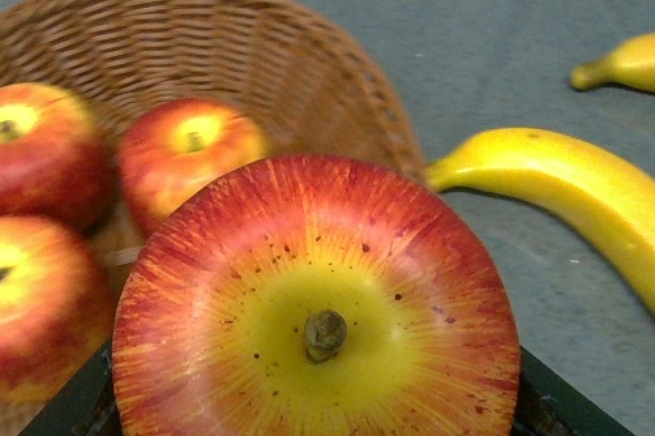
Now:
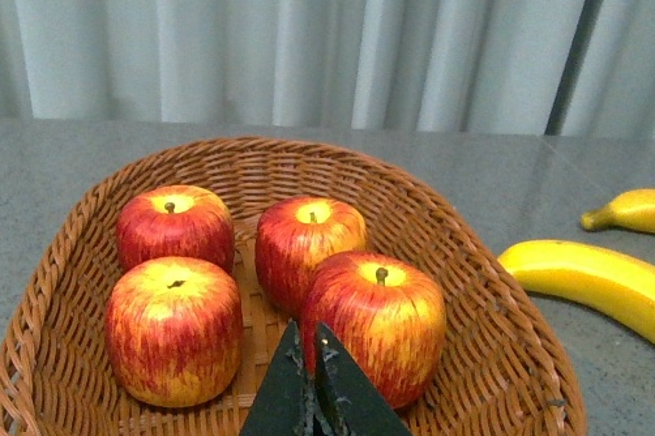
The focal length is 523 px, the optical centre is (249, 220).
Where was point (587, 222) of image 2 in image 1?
[579, 80]
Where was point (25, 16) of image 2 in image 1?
out of view
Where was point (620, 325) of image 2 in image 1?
[581, 235]
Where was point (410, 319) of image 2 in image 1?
hidden
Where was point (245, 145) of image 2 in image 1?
out of view
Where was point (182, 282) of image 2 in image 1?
[6, 273]
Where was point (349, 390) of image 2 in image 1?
on the gripper
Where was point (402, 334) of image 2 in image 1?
hidden
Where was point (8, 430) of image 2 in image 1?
out of view
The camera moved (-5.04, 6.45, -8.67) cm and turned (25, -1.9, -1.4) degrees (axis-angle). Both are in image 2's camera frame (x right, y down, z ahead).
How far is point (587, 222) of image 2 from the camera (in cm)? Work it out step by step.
In image 1: (579, 80)
Lens distortion: small
Corrected for the turn = (579, 80) rotated by (-25, 1.9, 1.4) degrees = (599, 320)
Disparity in y = 320 − 222 = 98 px
Pixels from centre = 320 − 220 = 100 px
Depth = (focal length × move down − pixels from centre × move ahead) ÷ disparity = (523 × 6.45 − 100 × (-8.67)) ÷ 98 = (3373.35 − (-867)) ÷ 98 = 4240.35 ÷ 98 = 43.3 cm
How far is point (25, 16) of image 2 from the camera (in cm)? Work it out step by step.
In image 1: out of view, so can't triangulate
Depth ≈ 59.1 cm
